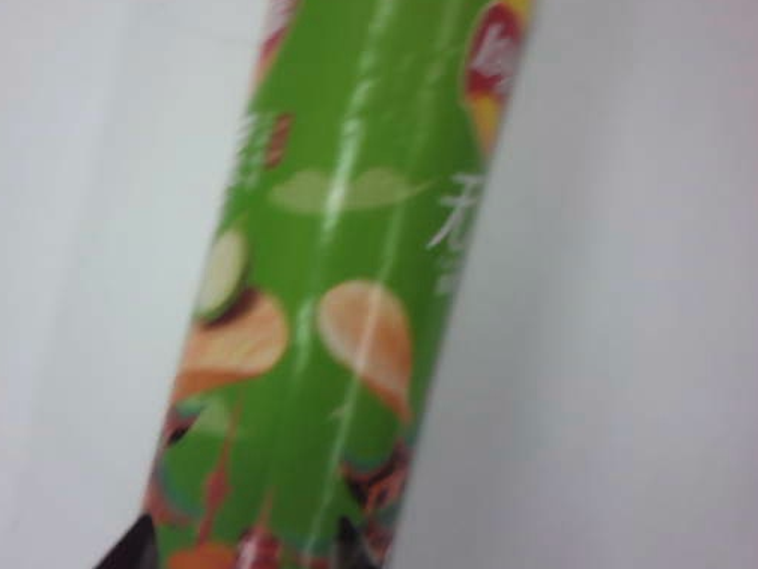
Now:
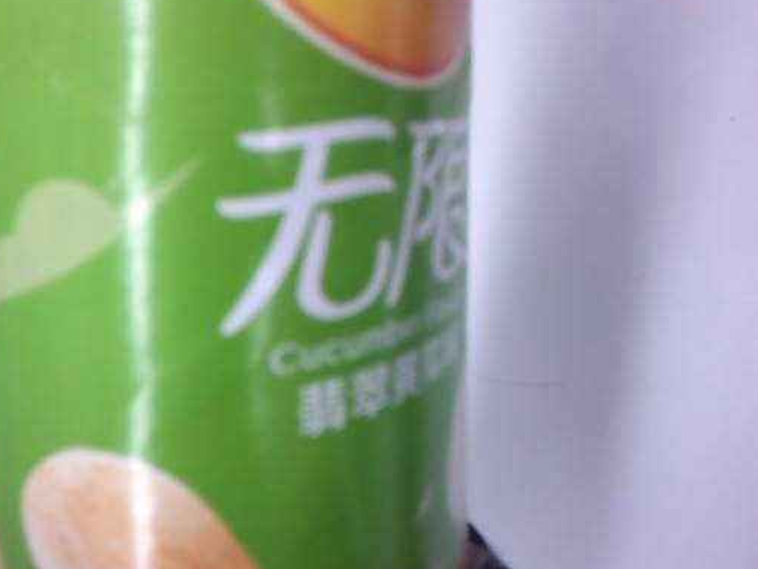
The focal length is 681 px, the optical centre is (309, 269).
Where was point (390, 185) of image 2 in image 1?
moved
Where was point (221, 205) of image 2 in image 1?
moved
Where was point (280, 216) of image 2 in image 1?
moved
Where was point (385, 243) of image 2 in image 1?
moved
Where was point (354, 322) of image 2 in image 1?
moved
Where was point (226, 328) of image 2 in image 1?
moved
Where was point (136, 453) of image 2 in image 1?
moved
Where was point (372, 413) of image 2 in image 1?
moved
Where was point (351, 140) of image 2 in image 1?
moved
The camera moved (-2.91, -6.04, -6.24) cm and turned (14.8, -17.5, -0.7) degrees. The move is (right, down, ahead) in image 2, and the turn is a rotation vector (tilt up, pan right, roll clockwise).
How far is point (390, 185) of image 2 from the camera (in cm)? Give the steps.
Match in image 1: it moved, so can't triangulate
Depth ≈ 7.4 cm
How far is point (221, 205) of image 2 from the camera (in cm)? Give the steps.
Match in image 1: it moved, so can't triangulate
Depth ≈ 6.8 cm
